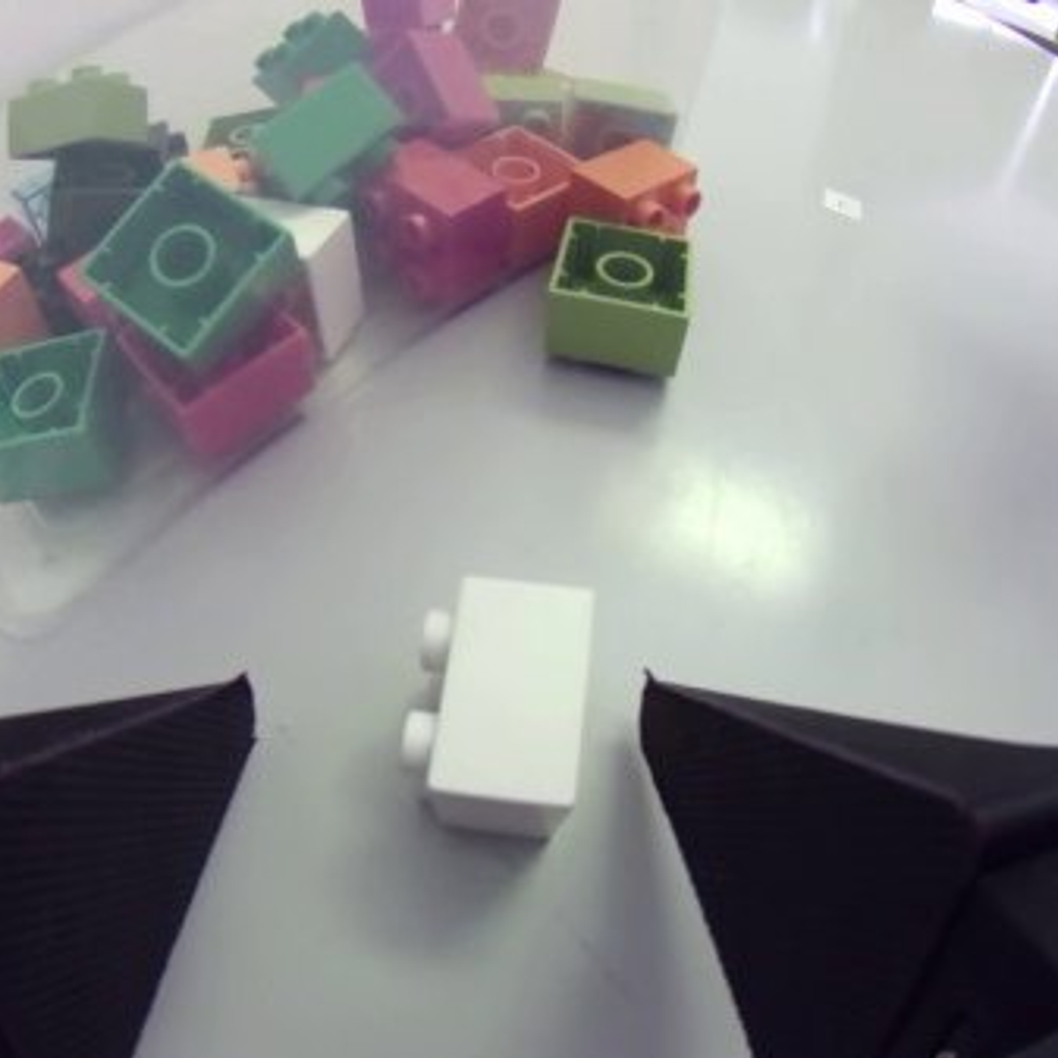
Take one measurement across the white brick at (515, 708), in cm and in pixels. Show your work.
Real span ≈ 1.9 cm
Edge pixels: (436, 698), (586, 717)
Span in the image = sqrt((586 - 436)^2 + (717 - 698)^2) = 151 px
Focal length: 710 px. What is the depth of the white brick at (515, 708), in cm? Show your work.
Distance from the camera = focal length * real span / span in the image = 710 * 1.9 / 151 = 8.9 cm
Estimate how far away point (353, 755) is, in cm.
11.8
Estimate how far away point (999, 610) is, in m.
0.124
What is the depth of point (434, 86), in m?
0.119
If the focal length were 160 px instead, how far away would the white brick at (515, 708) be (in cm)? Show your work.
Distance from the camera = focal length * real span / span in the image = 160 * 1.9 / 151 = 2.0 cm
